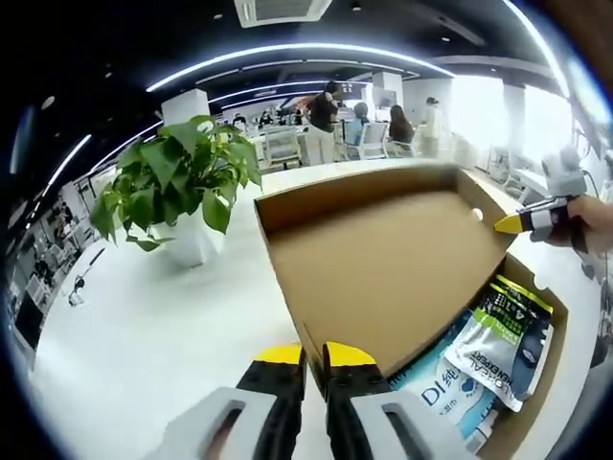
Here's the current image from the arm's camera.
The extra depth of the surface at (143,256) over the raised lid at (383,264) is 248 millimeters.
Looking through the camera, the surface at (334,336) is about 143 millimeters away.
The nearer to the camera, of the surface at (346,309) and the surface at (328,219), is the surface at (346,309).
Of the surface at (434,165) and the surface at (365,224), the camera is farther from the surface at (434,165).
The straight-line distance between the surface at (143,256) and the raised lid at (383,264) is 625 millimeters.
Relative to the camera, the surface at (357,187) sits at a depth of 217 millimeters.
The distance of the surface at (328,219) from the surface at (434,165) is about 193 millimeters.
